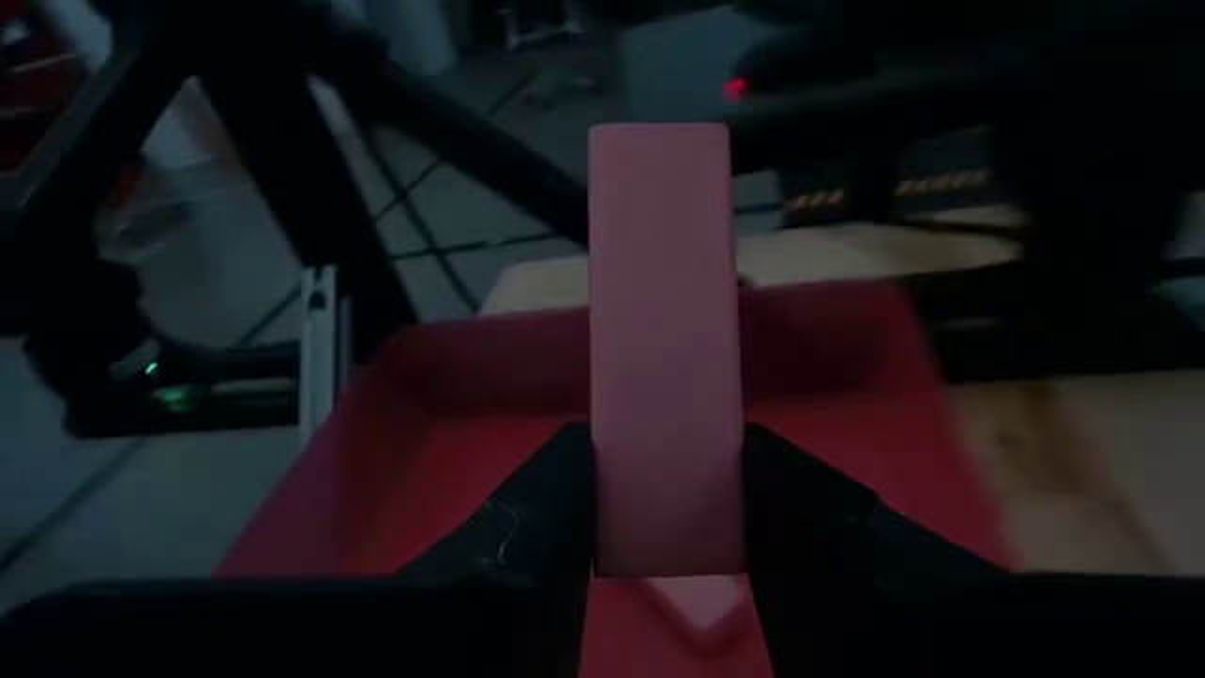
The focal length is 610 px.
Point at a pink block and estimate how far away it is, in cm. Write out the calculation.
Location: (667, 422)
Edges: (661, 124), (670, 576)
Apparent size = sqrt((670 - 661)^2 + (576 - 124)^2) = 452 px
True size: about 7.5 cm
Depth = focal length * true size / apparent size = 610 * 7.5 / 452 = 10.1 cm
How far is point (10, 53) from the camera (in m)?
3.033
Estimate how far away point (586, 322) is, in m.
0.306
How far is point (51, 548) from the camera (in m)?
1.490
